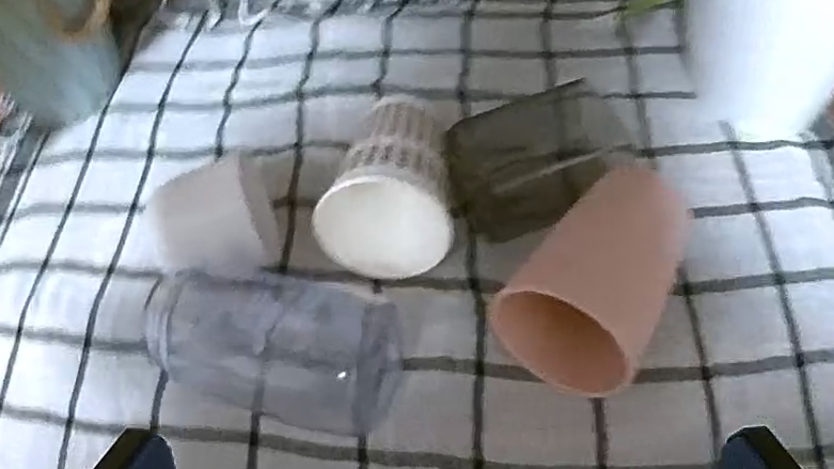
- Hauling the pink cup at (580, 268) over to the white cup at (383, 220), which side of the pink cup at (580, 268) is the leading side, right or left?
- left
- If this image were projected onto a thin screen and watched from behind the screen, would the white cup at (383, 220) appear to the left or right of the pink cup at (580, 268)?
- right
